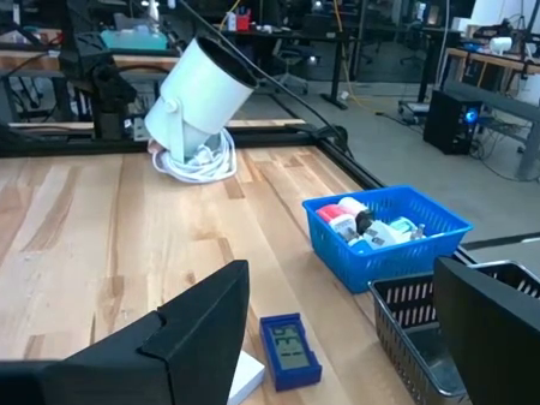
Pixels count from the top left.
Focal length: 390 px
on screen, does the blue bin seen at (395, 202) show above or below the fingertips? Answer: The blue bin seen at (395, 202) appears above the fingertips in the shot.
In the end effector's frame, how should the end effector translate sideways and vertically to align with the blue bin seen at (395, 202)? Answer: The alignment correction needed for the blue bin seen at (395, 202) in the gripper's own frame is 9.1 centimetres to the right and 9.9 centimetres down.
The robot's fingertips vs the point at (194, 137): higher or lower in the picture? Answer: In the picture, the robot's fingertips appear lower than the point at (194, 137).
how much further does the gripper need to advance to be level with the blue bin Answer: The remaining forward travel before the fingers are even with the blue bin is 36.6 centimetres.
